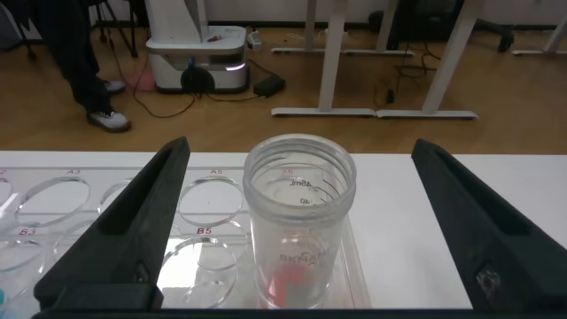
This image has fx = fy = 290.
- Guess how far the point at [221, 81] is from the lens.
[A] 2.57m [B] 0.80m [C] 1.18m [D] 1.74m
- D
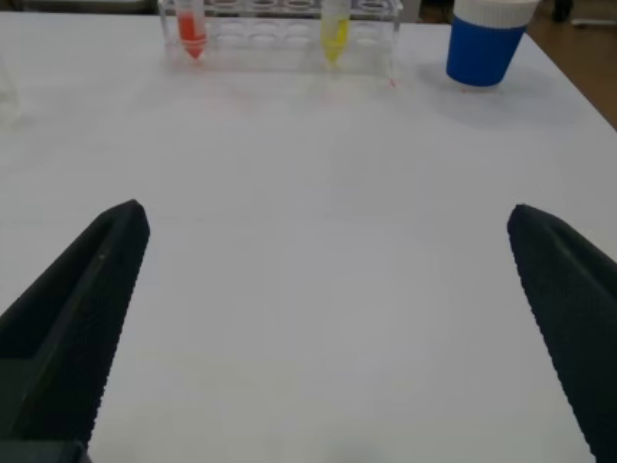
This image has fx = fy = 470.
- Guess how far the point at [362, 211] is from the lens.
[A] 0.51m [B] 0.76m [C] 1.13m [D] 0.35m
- D
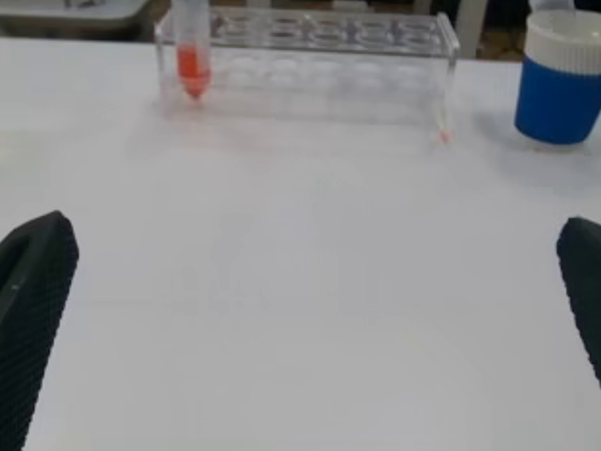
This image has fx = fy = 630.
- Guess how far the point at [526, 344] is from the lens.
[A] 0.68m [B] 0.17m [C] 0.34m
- C
